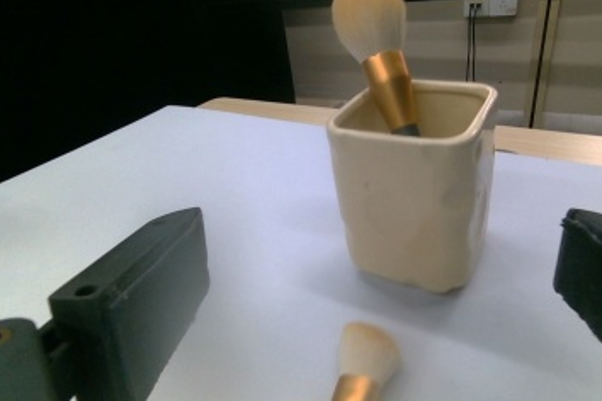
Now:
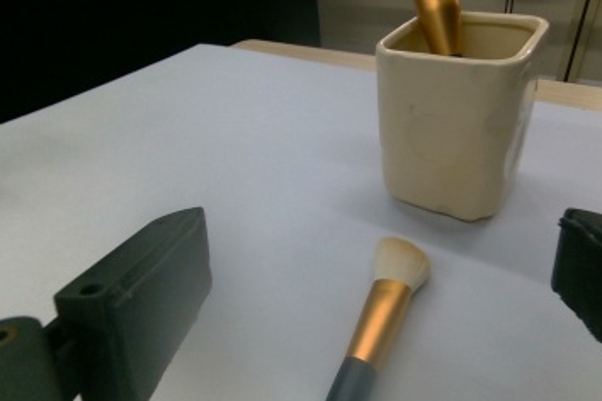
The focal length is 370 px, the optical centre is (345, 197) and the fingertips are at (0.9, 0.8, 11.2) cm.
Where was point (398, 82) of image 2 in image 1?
[351, 161]
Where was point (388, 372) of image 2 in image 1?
out of view
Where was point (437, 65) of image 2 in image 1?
[387, 145]
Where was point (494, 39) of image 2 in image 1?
[446, 109]
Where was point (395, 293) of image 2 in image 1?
[362, 391]
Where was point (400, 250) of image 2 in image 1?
[365, 339]
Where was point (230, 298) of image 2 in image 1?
out of view
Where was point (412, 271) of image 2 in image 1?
[379, 363]
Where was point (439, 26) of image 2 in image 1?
[391, 97]
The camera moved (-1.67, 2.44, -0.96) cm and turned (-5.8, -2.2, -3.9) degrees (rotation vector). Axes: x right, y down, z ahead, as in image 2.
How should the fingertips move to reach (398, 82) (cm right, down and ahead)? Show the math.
Match in image 1: (351, 161)
Lens distortion: small
Without the rotation = (351, 161) rotated by (5.8, 2.2, 3.9) degrees = (369, 124)
Parallax in y = 124 - 82 = 42 px
Pixels from centre = 124 - 197 = -73 px
Depth = (focal length · move down - pixels from centre · move ahead) / parallax = (370 · 2.44 - (-73) · (-0.96)) / 42 = (902.8 - 70.08) / 42 = 832.72 / 42 = 19.8 cm
Right of the camera = (x - centre x) · depth / focal length = (398 - 345) · 19.8 / 370 = 2.8 cm
Down from the camera = (y - centre y) · depth / focal length = (82 - 197) · 19.8 / 370 = -6.2 cm
From the fingertips = (right, down, depth) - fingertips = (2.8, -6.2, 19.8) - (0.9, 0.8, 11.2) = (1.9, -7.0, 8.6) cm
Would the fingertips close on that exact spot? no
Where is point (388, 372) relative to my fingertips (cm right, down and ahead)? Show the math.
Match in image 1: out of view, so can't triangulate
Depth by eye ≈ 17.6 cm
Right of the camera = (x - centre x) · depth / focal length = (388 - 345) · 17.6 / 370 = 2.0 cm
Down from the camera = (y - centre y) · depth / focal length = (372 - 197) · 17.6 / 370 = 8.3 cm
From the fingertips = (right, down, depth) - fingertips = (2.0, 8.3, 17.6) - (0.9, 0.8, 11.2) = (1.1, 7.5, 6.4) cm
Would the fingertips close on that exact spot? no
